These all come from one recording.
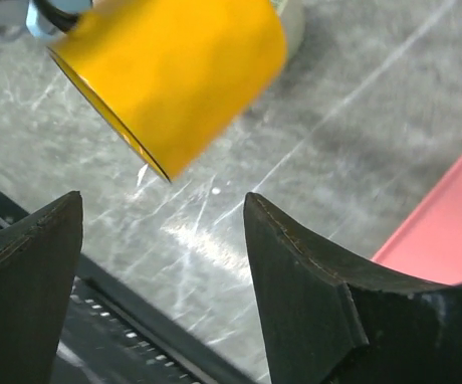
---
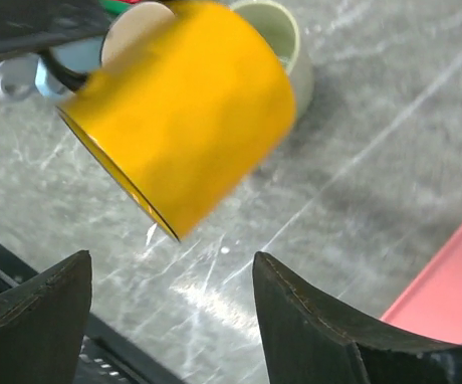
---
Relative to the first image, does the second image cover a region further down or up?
up
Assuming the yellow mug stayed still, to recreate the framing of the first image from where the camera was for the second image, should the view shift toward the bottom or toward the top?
toward the bottom
